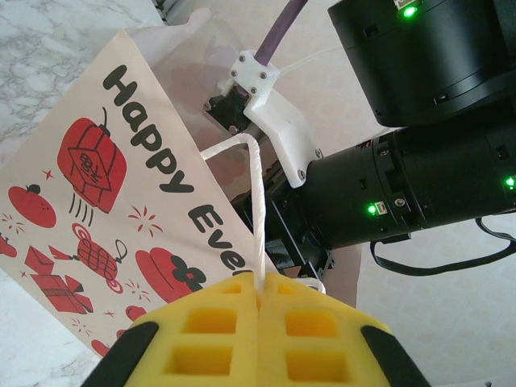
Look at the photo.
**So how far away from us is the gift bag located at [118, 223] in this picture? Answer in m. No need to be exact.**
0.20

**What is the lateral distance, with direction, from the gripper tips to the gift bag located at [118, 223]? Answer in m. No need to be exact. Positive means right.**
-0.09

